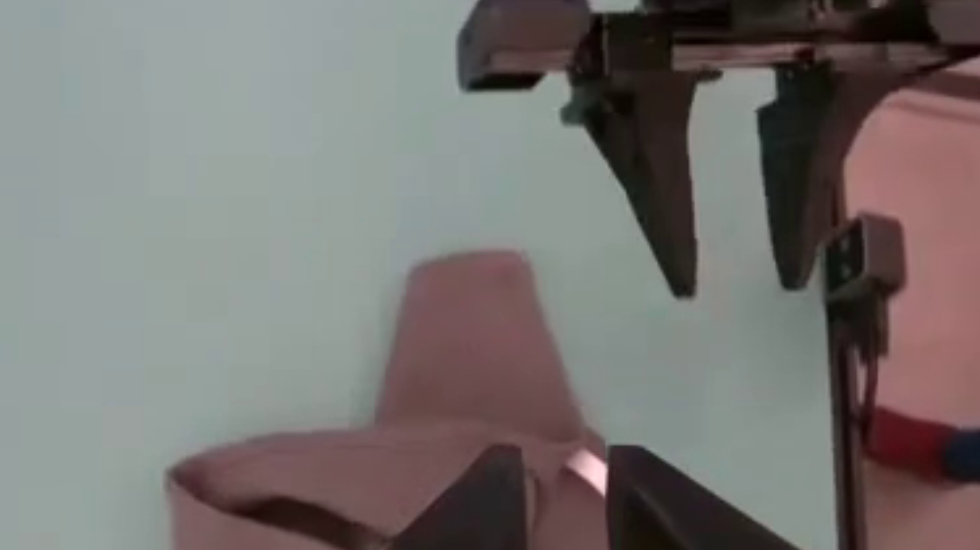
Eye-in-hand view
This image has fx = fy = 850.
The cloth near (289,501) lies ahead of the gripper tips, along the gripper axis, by 0.272 metres.
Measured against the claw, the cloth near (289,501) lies left.
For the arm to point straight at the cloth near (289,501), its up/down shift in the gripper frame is 0.163 metres down.
